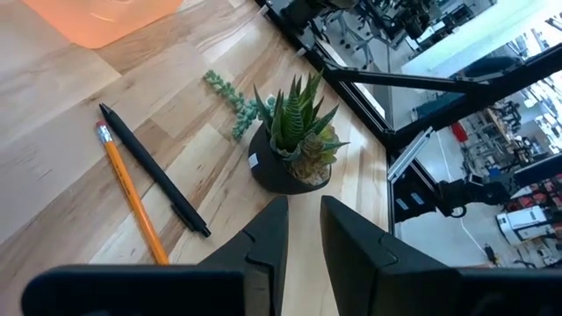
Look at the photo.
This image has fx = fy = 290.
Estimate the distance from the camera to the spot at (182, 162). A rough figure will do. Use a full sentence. The spot at (182, 162) has a depth from the camera of 28 centimeters.
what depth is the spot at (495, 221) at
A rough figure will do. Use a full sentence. The distance from the camera to the spot at (495, 221) is 497 centimeters.
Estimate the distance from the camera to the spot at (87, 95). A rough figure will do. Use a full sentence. In this image, the depth of the spot at (87, 95) is roughly 24 centimeters.
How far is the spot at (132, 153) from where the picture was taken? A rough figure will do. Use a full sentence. From where the picture was taken, the spot at (132, 153) is about 25 centimeters away.
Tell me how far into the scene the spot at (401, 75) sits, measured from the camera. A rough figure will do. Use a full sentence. The range from the camera to the spot at (401, 75) is 59 centimeters.
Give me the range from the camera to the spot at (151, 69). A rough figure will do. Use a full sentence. From the viewpoint of this photo, the spot at (151, 69) is 31 centimeters away.
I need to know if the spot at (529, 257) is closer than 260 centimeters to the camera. no
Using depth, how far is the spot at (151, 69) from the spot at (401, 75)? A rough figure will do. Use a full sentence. Measured in 3D, the distance from the spot at (151, 69) to the spot at (401, 75) is 49 centimeters.
